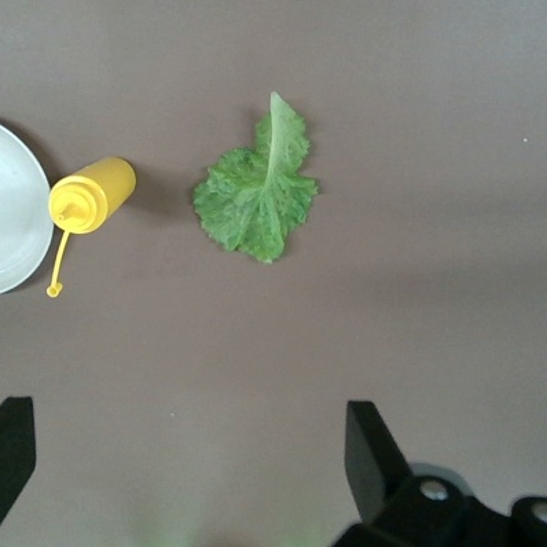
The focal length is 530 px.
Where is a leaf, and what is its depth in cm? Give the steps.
Location: (252, 199)
Opposite edges: (219, 242), (307, 138)
Size in the image = √((307 − 219)² + (242 − 138)²) = 136 px
Physical size ≈ 13.9 cm
Depth = focal length × physical size / size in the image = 530 × 13.9 / 136 = 54.2 cm
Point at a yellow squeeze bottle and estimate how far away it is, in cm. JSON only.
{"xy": [87, 195], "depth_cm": 41.0}
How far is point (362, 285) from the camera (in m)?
0.577
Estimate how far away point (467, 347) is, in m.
0.590
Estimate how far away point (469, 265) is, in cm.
56.8
